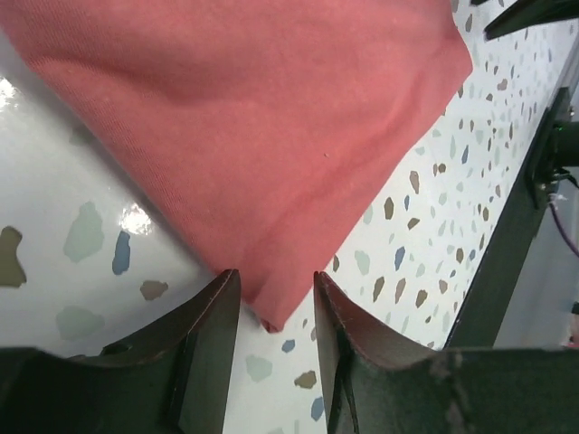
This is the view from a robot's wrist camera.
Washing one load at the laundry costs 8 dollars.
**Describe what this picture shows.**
A pinkish-red cloth lies on a white surface with grey, brown and blue speckles, with dark gripper fingers at the bottom edge.

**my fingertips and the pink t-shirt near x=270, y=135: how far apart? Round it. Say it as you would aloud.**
Seven centimetres

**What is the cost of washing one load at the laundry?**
8 dollars

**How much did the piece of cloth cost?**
The photo doesn't show what the cloth cost, so I can't tell.

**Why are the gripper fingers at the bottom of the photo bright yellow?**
They aren't yellow; the gripper fingers at the bottom are black.

